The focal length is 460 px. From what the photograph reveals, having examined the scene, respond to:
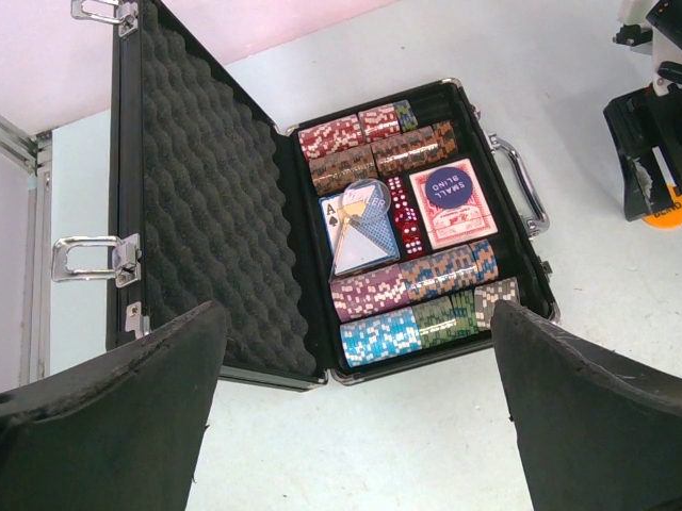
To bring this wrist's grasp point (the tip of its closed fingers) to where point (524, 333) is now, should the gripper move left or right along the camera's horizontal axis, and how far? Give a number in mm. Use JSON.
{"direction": "right", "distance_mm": 43}

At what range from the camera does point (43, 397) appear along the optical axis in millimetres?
77

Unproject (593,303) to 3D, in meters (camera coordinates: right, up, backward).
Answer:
(0.236, -0.045, -0.415)

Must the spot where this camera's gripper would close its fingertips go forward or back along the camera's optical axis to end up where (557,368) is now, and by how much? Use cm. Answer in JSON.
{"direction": "back", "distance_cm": 5.2}

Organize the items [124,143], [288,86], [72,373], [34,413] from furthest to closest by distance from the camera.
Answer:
1. [288,86]
2. [124,143]
3. [72,373]
4. [34,413]

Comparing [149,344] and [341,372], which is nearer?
[149,344]

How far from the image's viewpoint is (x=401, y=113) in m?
0.496

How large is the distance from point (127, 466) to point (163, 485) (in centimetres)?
2.0

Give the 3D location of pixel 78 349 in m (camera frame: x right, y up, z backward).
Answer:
(-0.291, -0.105, -0.519)

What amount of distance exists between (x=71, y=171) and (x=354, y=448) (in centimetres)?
52.0

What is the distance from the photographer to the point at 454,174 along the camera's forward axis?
46.7 centimetres

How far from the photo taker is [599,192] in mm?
456

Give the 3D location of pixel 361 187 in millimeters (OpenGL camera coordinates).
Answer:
(23, 71, -482)

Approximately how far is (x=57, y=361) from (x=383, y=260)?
382 millimetres

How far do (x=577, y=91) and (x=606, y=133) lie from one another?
0.215 feet

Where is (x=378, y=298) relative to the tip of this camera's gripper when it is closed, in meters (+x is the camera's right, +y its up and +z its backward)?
(0.029, -0.021, -0.268)

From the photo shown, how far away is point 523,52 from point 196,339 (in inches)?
22.26

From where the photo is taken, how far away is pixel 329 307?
1.396 ft

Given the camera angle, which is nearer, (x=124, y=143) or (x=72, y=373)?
(x=72, y=373)

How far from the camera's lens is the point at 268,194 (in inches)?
17.95

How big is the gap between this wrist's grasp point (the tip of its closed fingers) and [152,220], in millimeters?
182

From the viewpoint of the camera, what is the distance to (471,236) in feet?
1.443

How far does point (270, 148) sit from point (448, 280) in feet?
0.794

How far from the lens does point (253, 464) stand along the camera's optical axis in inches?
16.77

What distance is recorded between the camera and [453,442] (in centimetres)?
39.5

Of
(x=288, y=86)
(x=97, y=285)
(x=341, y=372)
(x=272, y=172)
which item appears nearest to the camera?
(x=341, y=372)
